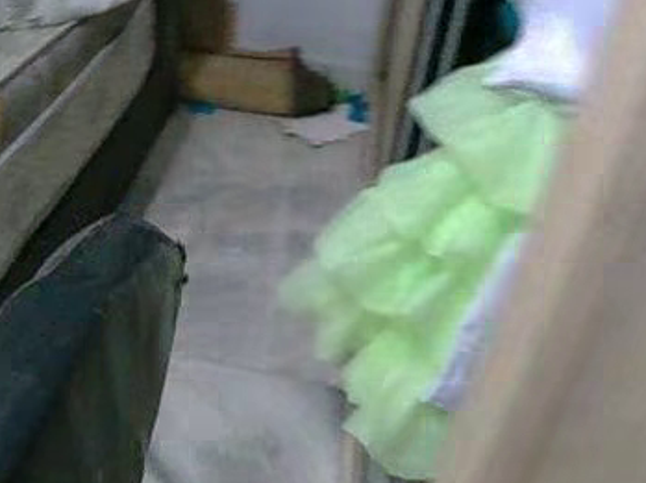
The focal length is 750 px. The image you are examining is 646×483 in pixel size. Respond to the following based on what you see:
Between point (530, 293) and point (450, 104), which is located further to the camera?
point (450, 104)

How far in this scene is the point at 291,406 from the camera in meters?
1.04

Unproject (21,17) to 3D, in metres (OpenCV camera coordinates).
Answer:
(-0.404, -0.301, 1.025)

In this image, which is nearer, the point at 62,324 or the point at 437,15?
the point at 62,324

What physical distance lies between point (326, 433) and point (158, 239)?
0.95 metres

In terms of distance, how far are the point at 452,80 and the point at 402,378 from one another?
0.28m

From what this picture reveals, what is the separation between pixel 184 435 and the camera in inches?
38.67

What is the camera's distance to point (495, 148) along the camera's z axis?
2.024 feet

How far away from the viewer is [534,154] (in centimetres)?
59.2

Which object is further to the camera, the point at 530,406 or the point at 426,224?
the point at 426,224

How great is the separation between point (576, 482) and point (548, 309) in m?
0.08

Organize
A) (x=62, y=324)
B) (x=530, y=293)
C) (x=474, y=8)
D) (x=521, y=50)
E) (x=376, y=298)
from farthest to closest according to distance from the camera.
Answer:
(x=474, y=8) > (x=376, y=298) > (x=521, y=50) > (x=530, y=293) > (x=62, y=324)

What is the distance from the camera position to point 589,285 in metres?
0.21

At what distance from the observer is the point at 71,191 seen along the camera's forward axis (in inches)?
43.89

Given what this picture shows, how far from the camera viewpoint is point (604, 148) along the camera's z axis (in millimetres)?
197

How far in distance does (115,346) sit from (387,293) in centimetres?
65.7

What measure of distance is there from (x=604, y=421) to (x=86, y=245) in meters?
0.20

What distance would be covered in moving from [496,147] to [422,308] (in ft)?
0.54

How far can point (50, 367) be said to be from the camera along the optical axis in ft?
0.21

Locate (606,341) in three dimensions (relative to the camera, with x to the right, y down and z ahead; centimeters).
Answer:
(8.5, 3.0, 22.0)

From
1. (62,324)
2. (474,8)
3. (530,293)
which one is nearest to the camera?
(62,324)

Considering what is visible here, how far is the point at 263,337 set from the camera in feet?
3.70

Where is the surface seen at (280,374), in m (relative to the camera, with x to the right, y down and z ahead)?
(-0.059, 0.189, 1.077)
